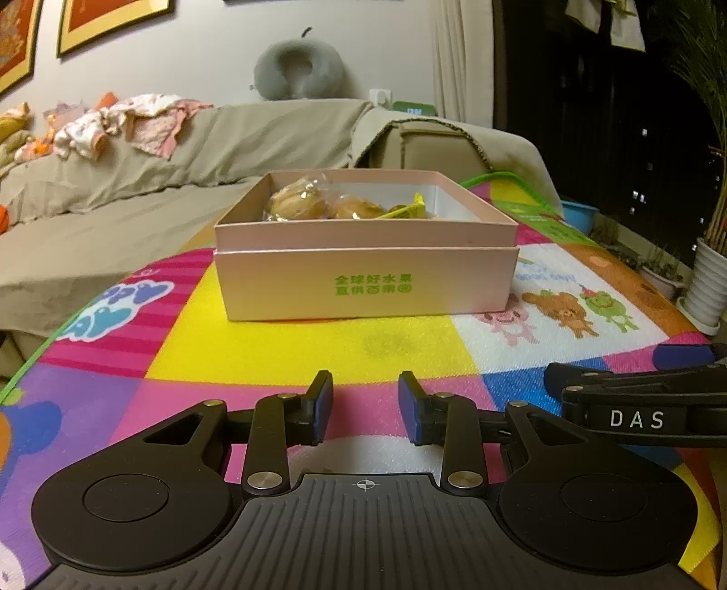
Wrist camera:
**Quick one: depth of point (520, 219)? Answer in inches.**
17.8 in

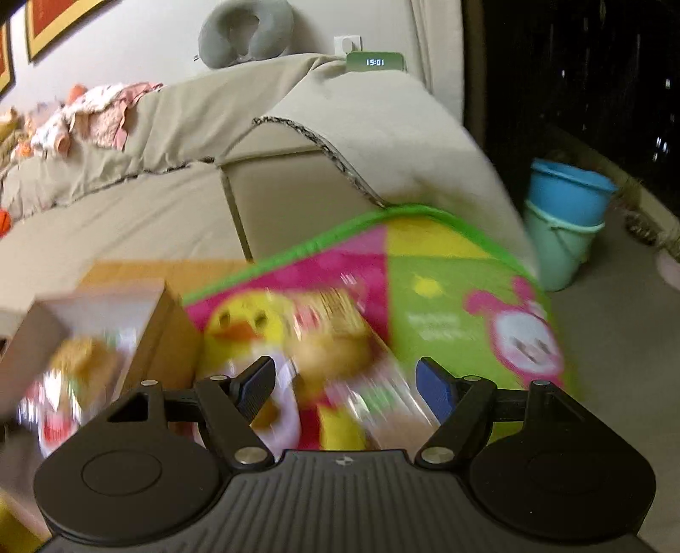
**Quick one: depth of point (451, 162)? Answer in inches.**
9.5 in

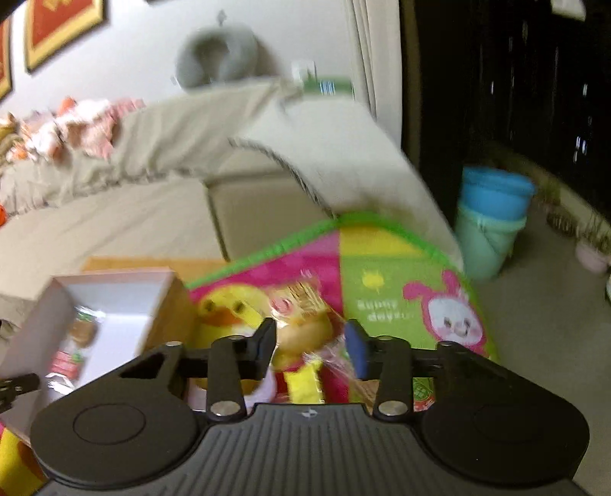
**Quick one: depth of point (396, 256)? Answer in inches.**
13.3 in

